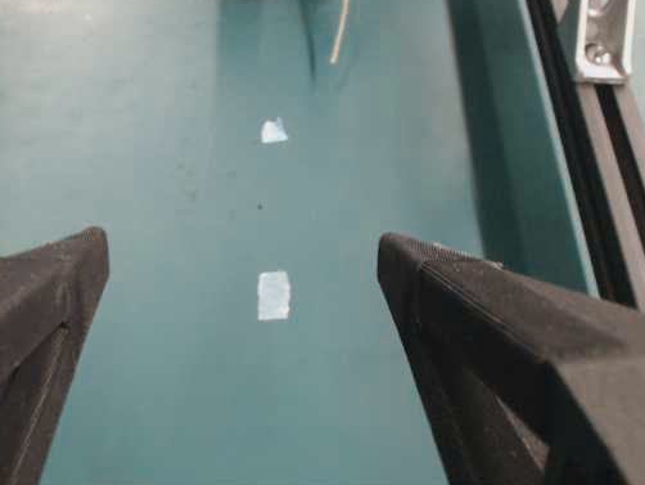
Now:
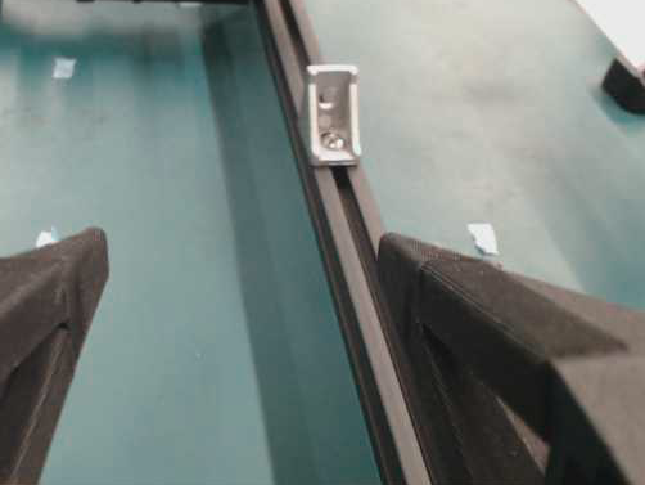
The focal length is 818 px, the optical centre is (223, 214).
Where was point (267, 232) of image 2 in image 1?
[503, 142]
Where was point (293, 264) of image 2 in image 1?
[530, 182]
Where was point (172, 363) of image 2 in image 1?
hidden
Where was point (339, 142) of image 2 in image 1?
[606, 56]
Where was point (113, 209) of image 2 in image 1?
[339, 103]
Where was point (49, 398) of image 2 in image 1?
on the gripper
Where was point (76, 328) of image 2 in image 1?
on the gripper
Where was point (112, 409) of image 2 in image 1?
[342, 322]
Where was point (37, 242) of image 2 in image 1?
[262, 135]
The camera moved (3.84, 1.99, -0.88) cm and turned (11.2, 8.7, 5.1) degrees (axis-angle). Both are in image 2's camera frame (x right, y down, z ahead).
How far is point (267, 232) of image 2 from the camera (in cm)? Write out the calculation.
Match in image 1: (503, 142)
Lens distortion: small
Without the rotation = (503, 142) rotated by (-11.2, -8.7, -5.1) degrees = (370, 284)
Disparity in x = 370 - 267 = 103 px
Pixels from centre = 370 - 223 = 147 px
Depth = (focal length * move right - pixels from centre * move ahead) / disparity = (818 * 3.84 - 147 * (-0.88)) / 103 = (3141.12 - (-129.36)) / 103 = 3270.48 / 103 = 31.8 cm
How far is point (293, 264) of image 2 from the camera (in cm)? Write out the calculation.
Match in image 1: (530, 182)
Lens distortion: small
Without the rotation = (530, 182) rotated by (-11.2, -8.7, -5.1) degrees = (400, 320)
Disparity in x = 400 - 293 = 107 px
Pixels from centre = 400 - 223 = 177 px
Depth = (focal length * move right - pixels from centre * move ahead) / disparity = (818 * 3.84 - 177 * (-0.88)) / 107 = (3141.12 - (-155.76)) / 107 = 3296.88 / 107 = 30.8 cm
